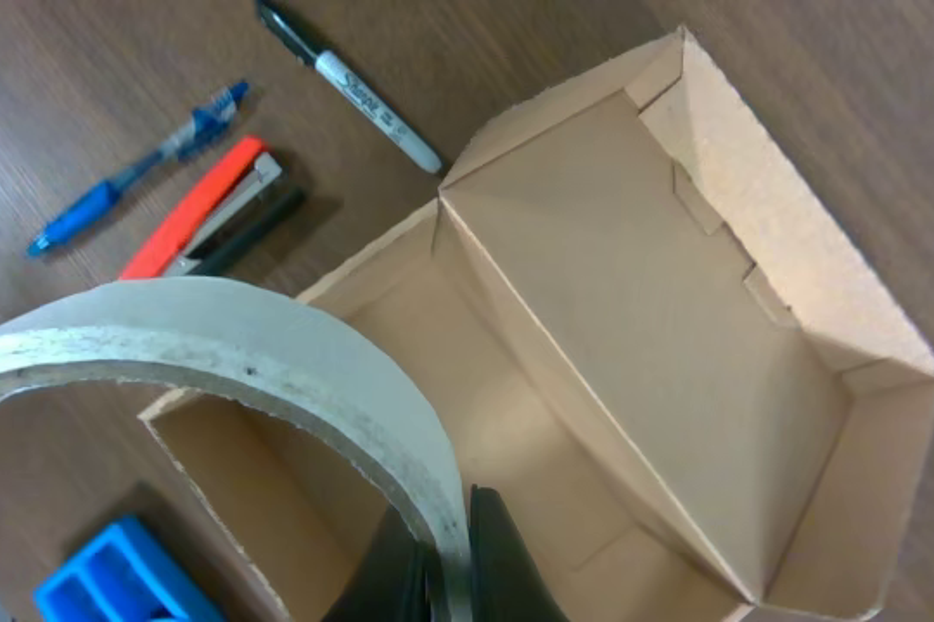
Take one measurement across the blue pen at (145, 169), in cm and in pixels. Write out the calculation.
Actual span ≈ 14.2 cm
Endpoints: (33, 256), (247, 92)
Span in pixels = √((247 - 33)² + (256 - 92)²) = 270 px
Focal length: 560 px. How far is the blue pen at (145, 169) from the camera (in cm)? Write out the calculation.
Distance from the camera = focal length · actual span / span in pixels = 560 · 14.2 / 270 = 29.5 cm
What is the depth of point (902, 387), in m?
0.241
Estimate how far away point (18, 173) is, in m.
0.298
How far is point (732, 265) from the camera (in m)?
0.255
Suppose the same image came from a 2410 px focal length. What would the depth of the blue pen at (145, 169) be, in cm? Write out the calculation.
Distance from the camera = focal length · actual span / span in pixels = 2410 · 14.2 / 270 = 126.7 cm
